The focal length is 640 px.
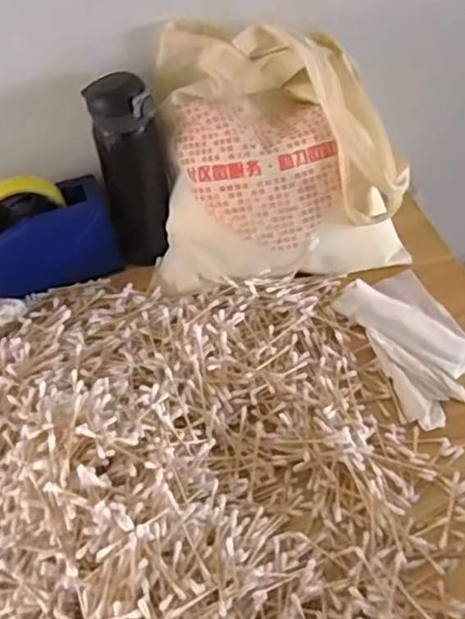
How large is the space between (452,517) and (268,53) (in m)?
0.467

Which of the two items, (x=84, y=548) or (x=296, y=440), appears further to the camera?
(x=296, y=440)

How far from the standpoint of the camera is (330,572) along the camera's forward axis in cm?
50.4

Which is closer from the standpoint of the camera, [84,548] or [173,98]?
[84,548]

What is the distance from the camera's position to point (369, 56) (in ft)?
3.828

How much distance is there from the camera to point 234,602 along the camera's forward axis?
45.7cm

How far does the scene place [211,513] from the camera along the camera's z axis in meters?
0.514

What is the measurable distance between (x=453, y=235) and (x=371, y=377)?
747mm

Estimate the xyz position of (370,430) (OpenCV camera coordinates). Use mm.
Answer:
(126, 111, 581)

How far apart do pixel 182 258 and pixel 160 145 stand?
0.122m

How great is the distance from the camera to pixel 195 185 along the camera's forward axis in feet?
2.151

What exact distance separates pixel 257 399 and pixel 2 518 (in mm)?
244

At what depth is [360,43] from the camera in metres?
1.161

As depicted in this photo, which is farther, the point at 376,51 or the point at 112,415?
the point at 376,51

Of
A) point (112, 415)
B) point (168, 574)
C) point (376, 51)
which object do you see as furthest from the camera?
point (376, 51)

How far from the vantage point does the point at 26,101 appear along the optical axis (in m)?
0.648

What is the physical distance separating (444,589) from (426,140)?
0.914 metres

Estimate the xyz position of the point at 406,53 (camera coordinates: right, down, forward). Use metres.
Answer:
(0.306, -0.451, 1.133)

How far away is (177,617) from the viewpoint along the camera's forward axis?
440 millimetres

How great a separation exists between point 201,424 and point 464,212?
2.815ft

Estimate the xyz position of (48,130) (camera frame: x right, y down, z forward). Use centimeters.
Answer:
(-18.9, -18.4, 66.4)

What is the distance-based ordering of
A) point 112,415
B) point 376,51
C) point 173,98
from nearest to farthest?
1. point 112,415
2. point 173,98
3. point 376,51

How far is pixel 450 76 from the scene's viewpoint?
43.86 inches
